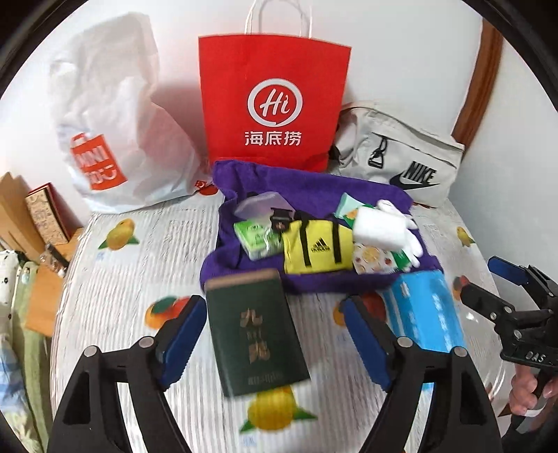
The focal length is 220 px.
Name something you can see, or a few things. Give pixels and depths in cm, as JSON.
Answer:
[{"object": "dark green box", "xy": [255, 328], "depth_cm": 18.2}, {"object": "fruit-printed bed cover", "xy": [122, 279], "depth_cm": 25.3}, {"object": "upright red paper bag", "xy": [276, 105], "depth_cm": 28.3}, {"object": "white plastic shopping bag", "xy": [115, 139], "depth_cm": 19.3}, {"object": "purple towel", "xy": [314, 195], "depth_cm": 37.6}, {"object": "green tissue pack", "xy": [258, 237], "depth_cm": 26.5}]

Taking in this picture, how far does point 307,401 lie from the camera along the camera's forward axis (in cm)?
19.2

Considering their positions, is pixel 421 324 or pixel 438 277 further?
pixel 438 277

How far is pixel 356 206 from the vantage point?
361 millimetres

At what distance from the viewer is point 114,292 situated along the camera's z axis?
9.41 inches

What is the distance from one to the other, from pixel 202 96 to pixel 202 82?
0.076ft

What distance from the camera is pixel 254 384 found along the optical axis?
0.152 meters

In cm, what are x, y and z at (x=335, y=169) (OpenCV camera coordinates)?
(13.3, -16.2, 44.8)

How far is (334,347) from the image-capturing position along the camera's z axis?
23.3cm

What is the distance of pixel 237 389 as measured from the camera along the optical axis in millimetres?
149

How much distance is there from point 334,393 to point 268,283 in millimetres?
156

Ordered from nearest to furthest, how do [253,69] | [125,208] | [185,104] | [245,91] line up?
[253,69] < [245,91] < [125,208] < [185,104]

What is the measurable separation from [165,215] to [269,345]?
276 millimetres

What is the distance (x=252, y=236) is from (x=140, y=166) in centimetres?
19.0

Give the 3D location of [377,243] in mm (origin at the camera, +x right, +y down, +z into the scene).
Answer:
(150, 2, 291)

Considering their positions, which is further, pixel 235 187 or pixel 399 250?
pixel 235 187

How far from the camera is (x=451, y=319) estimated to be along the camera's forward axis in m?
0.196

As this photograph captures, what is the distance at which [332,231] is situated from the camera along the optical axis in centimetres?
28.2
